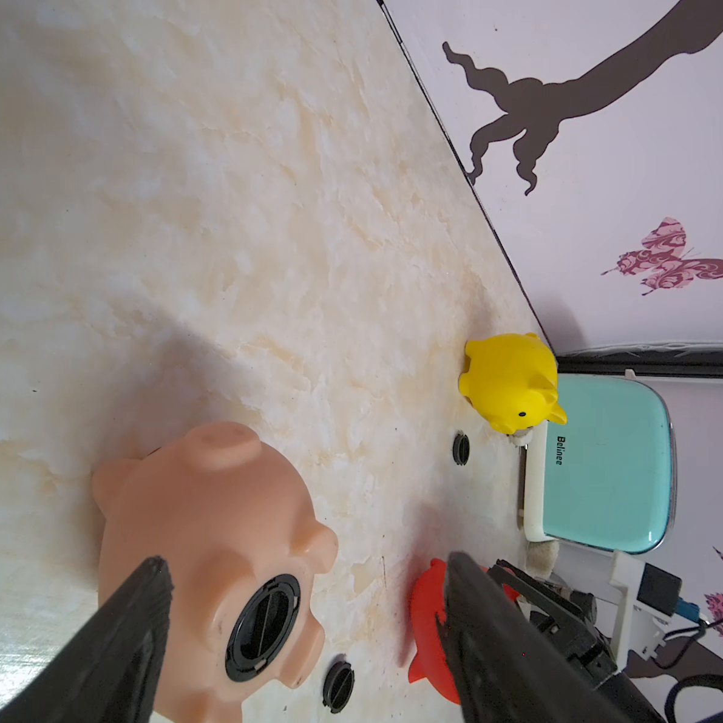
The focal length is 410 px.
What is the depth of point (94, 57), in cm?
22.1
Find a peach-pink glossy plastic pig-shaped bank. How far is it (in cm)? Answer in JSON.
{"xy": [210, 504], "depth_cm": 16.7}
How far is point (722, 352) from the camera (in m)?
0.773
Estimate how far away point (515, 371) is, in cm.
48.5
